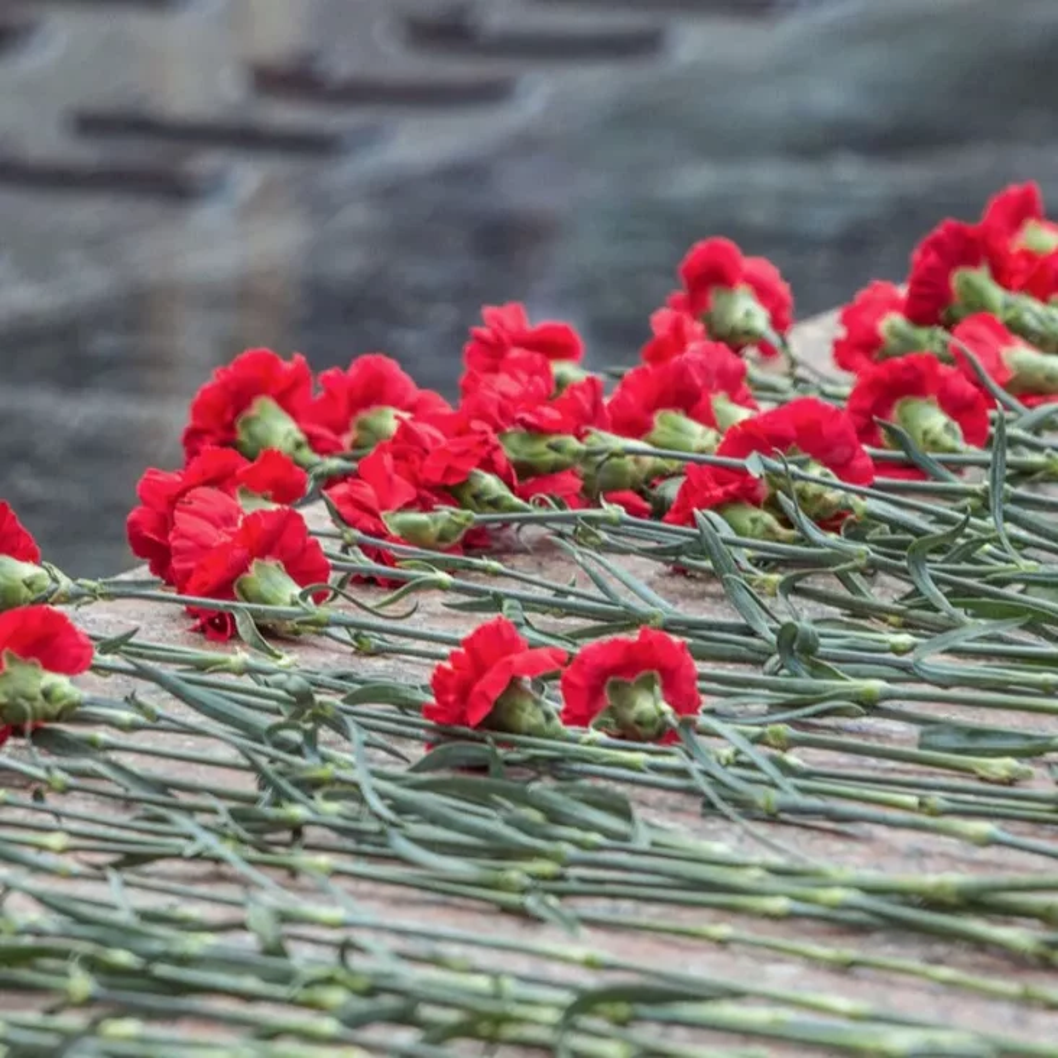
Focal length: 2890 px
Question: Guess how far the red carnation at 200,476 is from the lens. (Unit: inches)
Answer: It's 44.5 inches away.

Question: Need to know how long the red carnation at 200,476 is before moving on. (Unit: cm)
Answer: Approximately 7.0 centimeters.

